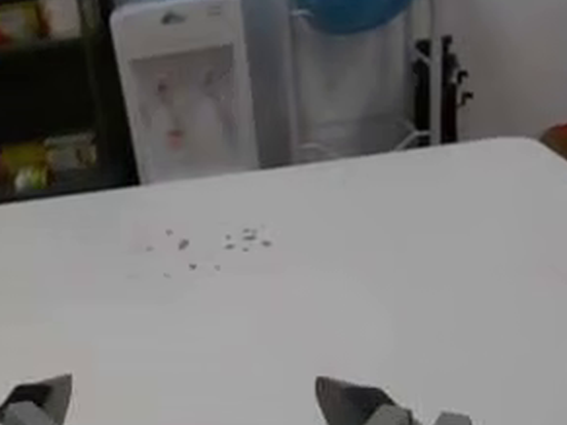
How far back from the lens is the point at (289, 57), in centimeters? Roughly 165.4cm from the viewpoint.
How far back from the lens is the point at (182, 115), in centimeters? Roughly 150.8cm from the viewpoint.
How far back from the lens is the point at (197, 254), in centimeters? Roughly 51.2cm from the viewpoint.
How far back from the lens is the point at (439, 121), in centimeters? Roughly 162.1cm from the viewpoint.
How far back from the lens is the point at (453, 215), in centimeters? Roughly 53.7cm from the viewpoint.
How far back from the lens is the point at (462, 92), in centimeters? Roughly 189.2cm from the viewpoint.
